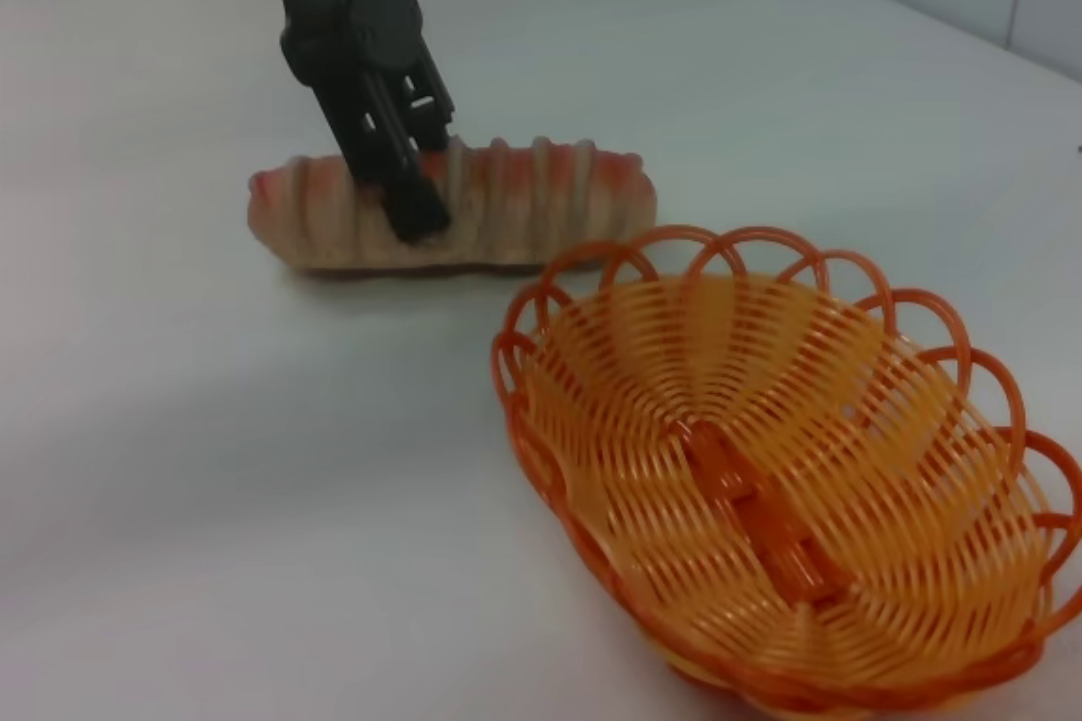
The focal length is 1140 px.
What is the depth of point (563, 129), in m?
0.54
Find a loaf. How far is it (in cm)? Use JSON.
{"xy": [544, 193], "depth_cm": 40.2}
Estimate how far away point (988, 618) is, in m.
0.26
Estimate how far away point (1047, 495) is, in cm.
31.4
